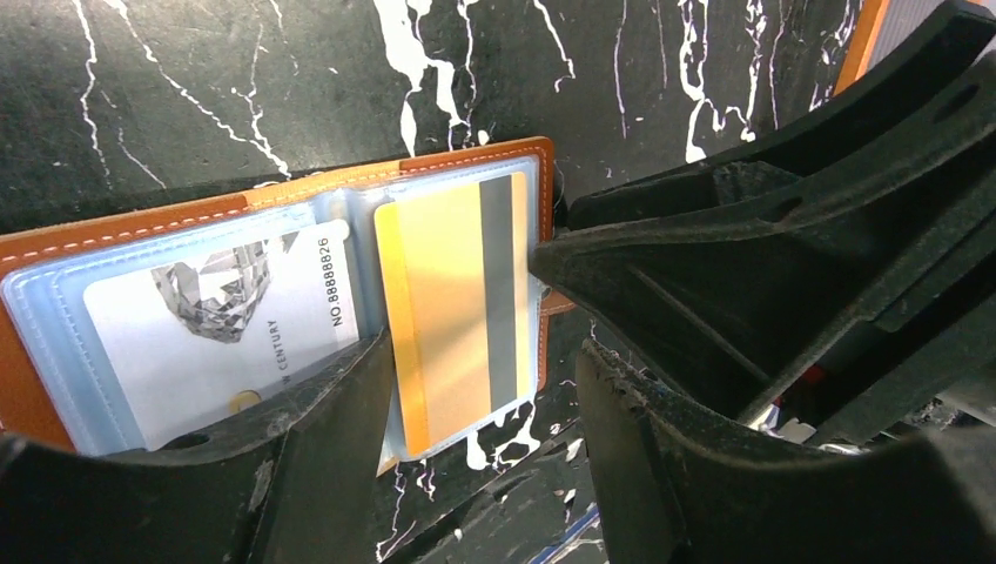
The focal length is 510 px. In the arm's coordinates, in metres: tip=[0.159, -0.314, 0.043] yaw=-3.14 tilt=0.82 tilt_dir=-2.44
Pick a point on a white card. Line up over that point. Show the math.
White card: at (219, 322)
Going straight down, the gripper lands at: (451, 329)
Error right in the image ≈ -0.064 m
Error up in the image ≈ 0.021 m
Image right, in the arm's axes = (cos(yaw), sin(yaw)) = (cos(-3.14), sin(-3.14)) = (-1.000, -0.002)
Image up, in the arm's axes = (-sin(yaw), cos(yaw)) = (0.002, -1.000)
Move = error right * image right + error up * image up = -0.064 * (-1.000, -0.002) + 0.021 * (0.002, -1.000) = (0.064, -0.021) m
Goal = tip + move = (0.159, -0.314) + (0.064, -0.021) = (0.223, -0.335) m
Length of the move = sqrt(0.064^2 + (-0.021)^2) = 0.067 m
Already lined up (within 0.02 m)? 0.067 >= 0.02, so no
